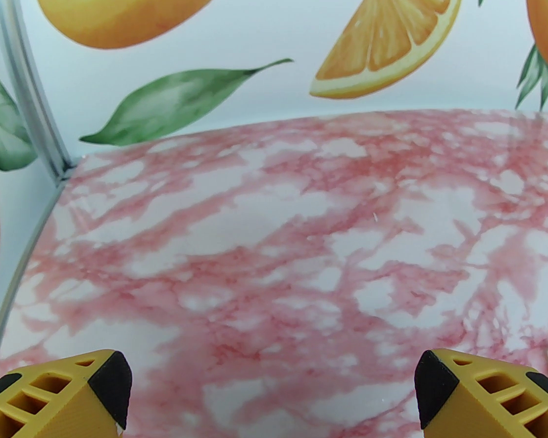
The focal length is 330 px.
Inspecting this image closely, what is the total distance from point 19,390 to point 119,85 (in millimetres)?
408

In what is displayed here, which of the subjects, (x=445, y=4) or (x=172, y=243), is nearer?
(x=172, y=243)

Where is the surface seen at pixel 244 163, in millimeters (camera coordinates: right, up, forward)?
(-30, 57, 336)

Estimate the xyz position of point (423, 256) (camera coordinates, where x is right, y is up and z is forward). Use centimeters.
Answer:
(11.2, -2.9, 22.8)

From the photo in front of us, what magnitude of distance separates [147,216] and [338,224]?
0.557 ft

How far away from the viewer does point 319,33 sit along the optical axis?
358 mm

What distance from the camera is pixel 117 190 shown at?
326 millimetres

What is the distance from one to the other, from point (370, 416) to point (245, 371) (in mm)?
78

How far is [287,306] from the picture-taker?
0.212 metres

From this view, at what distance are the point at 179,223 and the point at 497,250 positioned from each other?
0.888 ft

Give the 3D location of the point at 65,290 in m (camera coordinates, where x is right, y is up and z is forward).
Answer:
(-0.174, -0.061, 0.231)

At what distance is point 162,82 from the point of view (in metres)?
0.380

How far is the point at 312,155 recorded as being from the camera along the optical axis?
0.338 metres

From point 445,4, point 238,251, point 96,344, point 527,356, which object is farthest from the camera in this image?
point 445,4

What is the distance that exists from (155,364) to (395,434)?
15.0 cm

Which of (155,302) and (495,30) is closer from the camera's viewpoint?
(155,302)

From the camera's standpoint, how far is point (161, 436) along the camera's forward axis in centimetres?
14.9

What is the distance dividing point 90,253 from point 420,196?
300 millimetres

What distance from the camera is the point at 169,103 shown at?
40.1cm

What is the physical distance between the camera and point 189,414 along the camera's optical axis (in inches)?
6.32

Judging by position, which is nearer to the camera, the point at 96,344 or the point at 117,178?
the point at 96,344

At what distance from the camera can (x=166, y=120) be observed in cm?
41.5

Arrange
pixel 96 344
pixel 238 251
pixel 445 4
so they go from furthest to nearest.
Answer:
pixel 445 4 → pixel 238 251 → pixel 96 344
